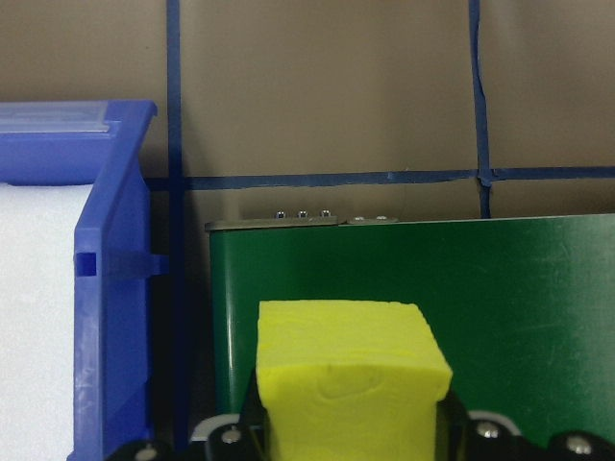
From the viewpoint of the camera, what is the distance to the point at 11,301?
28.8 centimetres

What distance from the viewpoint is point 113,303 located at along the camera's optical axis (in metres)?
0.231

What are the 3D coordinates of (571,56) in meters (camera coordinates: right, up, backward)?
(0.216, 0.145, -0.369)

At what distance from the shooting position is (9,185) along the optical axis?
29.5 cm

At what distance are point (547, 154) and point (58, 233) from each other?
371mm

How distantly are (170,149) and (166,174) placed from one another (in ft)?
0.063

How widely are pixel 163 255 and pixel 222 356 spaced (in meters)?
0.096

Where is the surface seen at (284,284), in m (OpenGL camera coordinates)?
(-0.016, -0.032, -0.265)

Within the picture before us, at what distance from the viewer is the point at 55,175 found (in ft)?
0.967

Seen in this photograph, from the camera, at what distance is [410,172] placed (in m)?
0.350

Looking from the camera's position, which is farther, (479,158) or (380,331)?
(479,158)

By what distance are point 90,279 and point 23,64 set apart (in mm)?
236

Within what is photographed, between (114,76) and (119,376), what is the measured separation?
225mm

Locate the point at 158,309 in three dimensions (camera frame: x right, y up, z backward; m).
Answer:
(-0.112, -0.058, -0.325)

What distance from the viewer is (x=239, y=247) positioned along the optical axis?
0.264m

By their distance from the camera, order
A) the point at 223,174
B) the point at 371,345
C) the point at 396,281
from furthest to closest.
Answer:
1. the point at 223,174
2. the point at 396,281
3. the point at 371,345

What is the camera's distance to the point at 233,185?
0.338 metres

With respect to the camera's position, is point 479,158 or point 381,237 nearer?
point 381,237

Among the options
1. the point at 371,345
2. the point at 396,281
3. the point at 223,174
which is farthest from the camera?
the point at 223,174

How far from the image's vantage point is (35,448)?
281 mm

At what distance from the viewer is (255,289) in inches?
10.36

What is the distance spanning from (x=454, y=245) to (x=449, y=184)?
0.299 ft

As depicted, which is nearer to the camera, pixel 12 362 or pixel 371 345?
pixel 371 345
